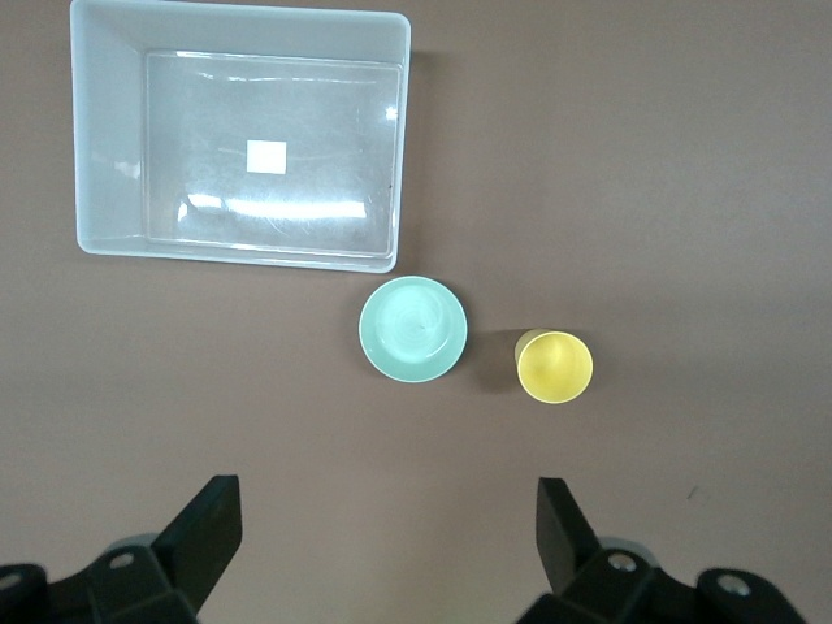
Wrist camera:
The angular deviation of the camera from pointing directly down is 7°.
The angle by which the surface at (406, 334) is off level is 1°.
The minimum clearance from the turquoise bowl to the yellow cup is 5.2 cm.
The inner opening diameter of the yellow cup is 6.9 cm.
